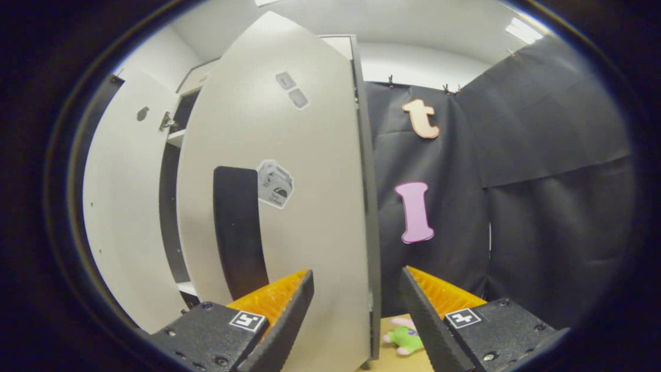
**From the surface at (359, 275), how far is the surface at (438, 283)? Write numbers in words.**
one hundred ninety-two millimetres

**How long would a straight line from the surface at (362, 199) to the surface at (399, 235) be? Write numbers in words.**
five hundred seventy-three millimetres

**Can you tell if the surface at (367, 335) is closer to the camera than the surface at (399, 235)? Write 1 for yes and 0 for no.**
1

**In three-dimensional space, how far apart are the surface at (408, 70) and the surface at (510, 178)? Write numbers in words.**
nine hundred eighty millimetres

